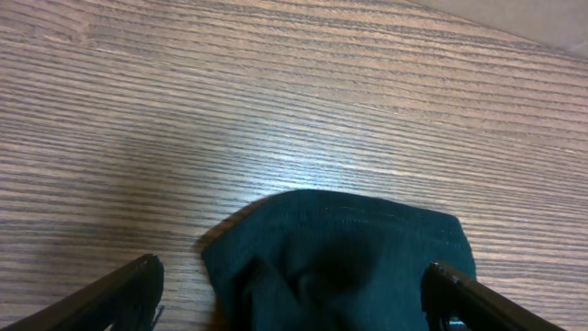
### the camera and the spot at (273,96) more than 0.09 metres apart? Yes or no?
Yes.

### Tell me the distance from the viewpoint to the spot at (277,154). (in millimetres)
Approx. 155 millimetres.

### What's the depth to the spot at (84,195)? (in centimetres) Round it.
Approx. 13 centimetres.

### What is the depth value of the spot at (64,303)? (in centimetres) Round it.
Approx. 6 centimetres.

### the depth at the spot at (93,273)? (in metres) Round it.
Approx. 0.12 metres.

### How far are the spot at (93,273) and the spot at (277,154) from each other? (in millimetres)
Approx. 96 millimetres.

